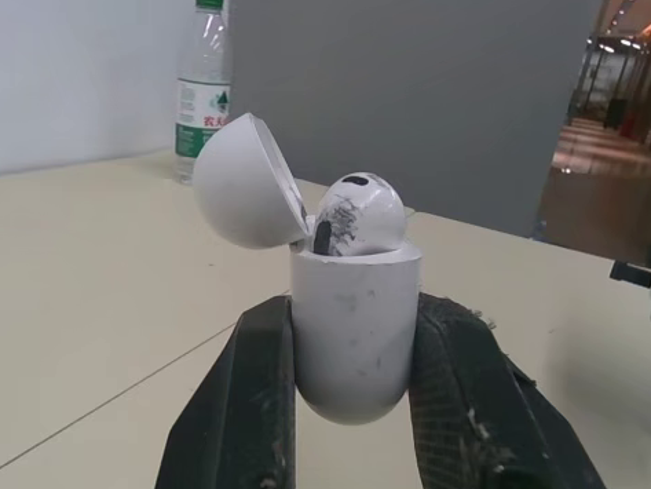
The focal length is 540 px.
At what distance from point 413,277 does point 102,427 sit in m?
0.22

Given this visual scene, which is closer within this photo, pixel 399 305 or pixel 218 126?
pixel 399 305

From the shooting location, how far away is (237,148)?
8.0cm

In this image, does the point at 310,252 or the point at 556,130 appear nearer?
the point at 310,252

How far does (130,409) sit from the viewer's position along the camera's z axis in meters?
0.26

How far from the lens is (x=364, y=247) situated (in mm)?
79

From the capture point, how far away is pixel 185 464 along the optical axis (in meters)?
0.06

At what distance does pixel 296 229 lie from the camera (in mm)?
82

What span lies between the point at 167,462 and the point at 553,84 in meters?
0.89

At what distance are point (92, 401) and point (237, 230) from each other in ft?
0.72

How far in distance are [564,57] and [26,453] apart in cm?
84.8

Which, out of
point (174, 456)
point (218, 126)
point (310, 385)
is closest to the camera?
point (174, 456)

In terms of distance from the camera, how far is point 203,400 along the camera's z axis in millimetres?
67

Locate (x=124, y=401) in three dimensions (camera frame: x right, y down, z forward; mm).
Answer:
(-101, 79, 264)

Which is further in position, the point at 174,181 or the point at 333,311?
the point at 174,181

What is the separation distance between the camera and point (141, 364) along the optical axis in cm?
29.6

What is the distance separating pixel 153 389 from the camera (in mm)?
276

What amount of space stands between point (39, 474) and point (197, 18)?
20.98 inches

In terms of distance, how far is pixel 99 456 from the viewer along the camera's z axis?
22.8cm

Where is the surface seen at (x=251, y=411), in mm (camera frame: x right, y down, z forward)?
(-9, 20, 64)

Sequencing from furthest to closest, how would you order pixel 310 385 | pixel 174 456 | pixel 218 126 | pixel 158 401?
pixel 218 126 > pixel 158 401 > pixel 310 385 > pixel 174 456

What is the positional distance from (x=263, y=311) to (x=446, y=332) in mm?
28

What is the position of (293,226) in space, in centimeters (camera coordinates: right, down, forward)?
(-0.5, -0.3, 8.2)
